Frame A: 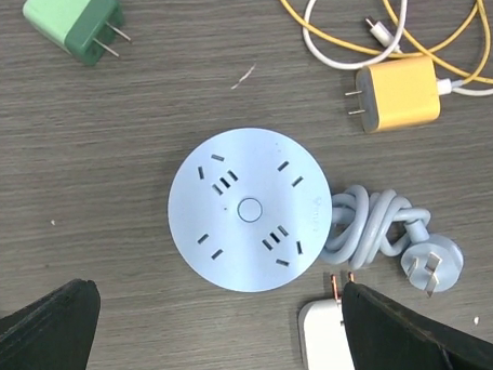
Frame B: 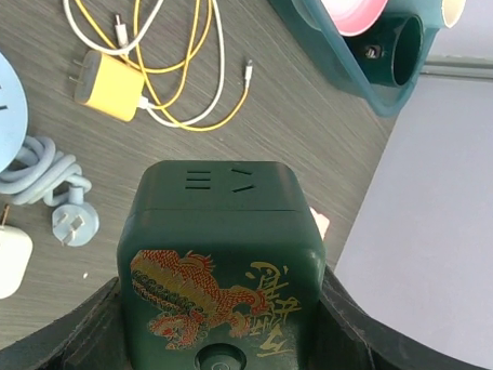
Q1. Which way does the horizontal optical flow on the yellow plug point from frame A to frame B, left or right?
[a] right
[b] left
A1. b

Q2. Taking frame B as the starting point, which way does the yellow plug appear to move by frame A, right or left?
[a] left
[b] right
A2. b

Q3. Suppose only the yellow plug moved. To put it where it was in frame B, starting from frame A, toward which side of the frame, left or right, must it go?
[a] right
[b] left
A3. b

